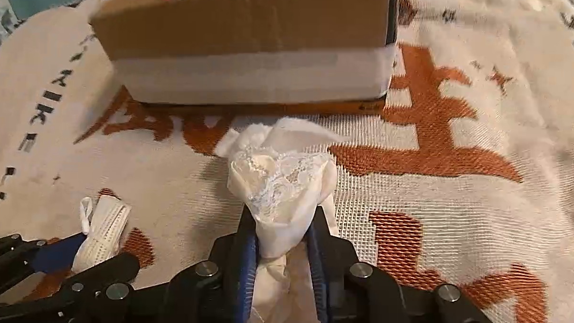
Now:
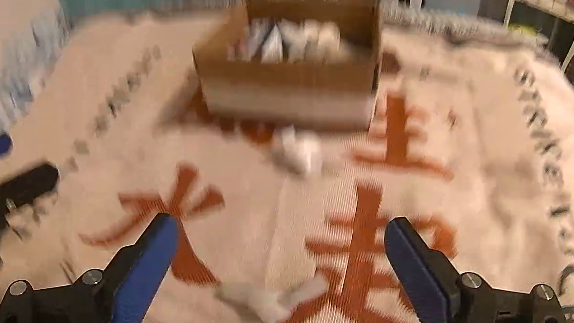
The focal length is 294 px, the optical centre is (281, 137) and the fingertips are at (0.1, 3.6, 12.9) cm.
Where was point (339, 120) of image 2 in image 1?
[335, 93]
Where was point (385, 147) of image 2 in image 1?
[414, 133]
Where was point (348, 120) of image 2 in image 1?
[351, 91]
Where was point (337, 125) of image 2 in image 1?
[333, 101]
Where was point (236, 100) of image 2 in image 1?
[169, 83]
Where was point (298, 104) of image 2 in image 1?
[262, 75]
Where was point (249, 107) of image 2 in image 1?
[191, 91]
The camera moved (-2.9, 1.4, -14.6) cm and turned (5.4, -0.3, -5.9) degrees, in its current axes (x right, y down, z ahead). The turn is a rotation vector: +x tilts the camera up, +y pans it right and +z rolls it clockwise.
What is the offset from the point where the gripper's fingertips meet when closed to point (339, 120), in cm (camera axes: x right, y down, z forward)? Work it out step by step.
In image 1: (335, 93)
Lens distortion: small
Without the rotation = (335, 93) rotated by (-5.4, 0.3, 5.9) degrees = (339, 127)
Parallax in y = 127 - 120 = 7 px, too small to triangulate
Depth by eye: about 34.6 cm
Right of the camera = (x - centre x) * depth / focal length = (339 - 281) * 34.6 / 294 = 6.8 cm
Down from the camera = (y - centre y) * depth / focal length = (120 - 137) * 34.6 / 294 = -2.0 cm
From the fingertips = (right, down, depth) - fingertips = (6.8, -2.0, 34.6) - (0.1, 3.6, 12.9) = (6.7, -5.6, 21.7) cm
Between the fingers? no
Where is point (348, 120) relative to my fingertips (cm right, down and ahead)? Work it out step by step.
In image 1: (351, 91)
Lens distortion: too large to triangulate
Depth by eye: about 34.4 cm
Right of the camera: about 8.0 cm
Down from the camera: about -2.0 cm
From the fingertips = (right, down, depth) - fingertips = (8.0, -2.0, 34.4) - (0.1, 3.6, 12.9) = (7.9, -5.6, 21.5) cm
Between the fingers? no
